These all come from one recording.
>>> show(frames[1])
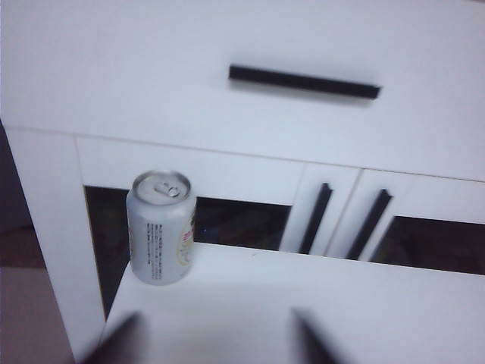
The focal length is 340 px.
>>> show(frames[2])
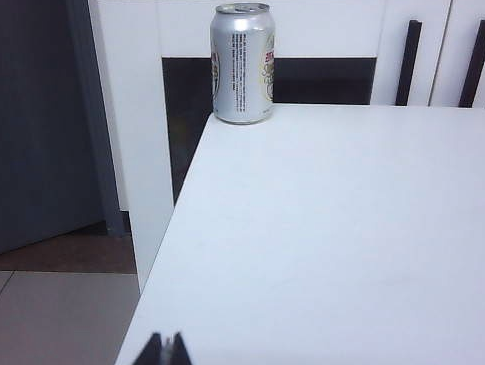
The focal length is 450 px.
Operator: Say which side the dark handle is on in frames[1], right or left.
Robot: Right
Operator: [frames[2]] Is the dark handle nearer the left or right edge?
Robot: Right
